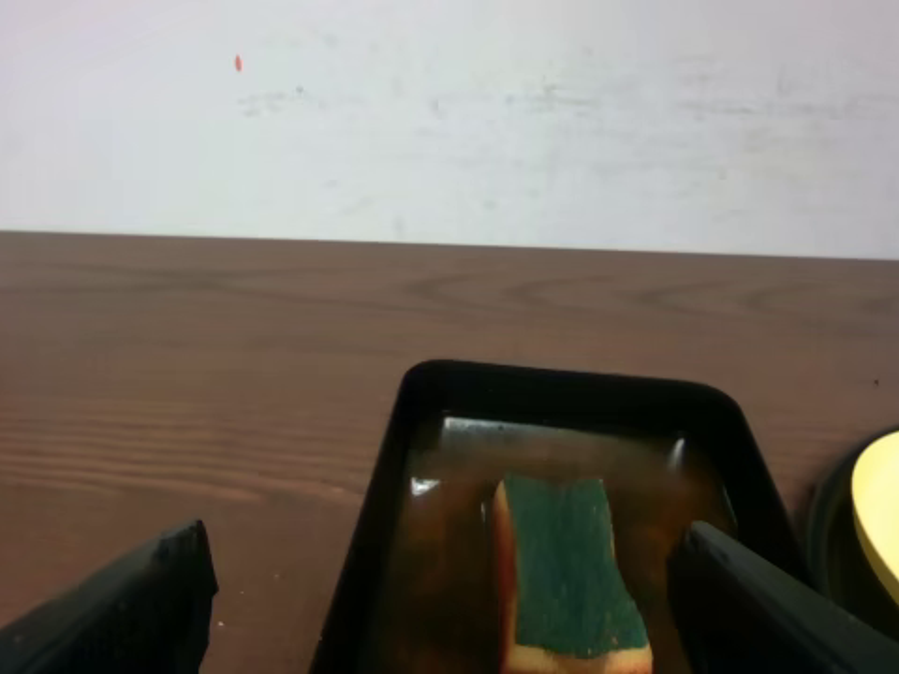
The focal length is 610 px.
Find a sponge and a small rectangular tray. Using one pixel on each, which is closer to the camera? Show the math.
Sponge: at (574, 628), depth ≈ 22.6 cm
Small rectangular tray: at (489, 420), depth ≈ 36.8 cm
Comparison: 22.6 < 36.8
Closer: sponge
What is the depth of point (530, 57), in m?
0.513
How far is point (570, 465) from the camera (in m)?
0.340
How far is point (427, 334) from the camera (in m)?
0.463
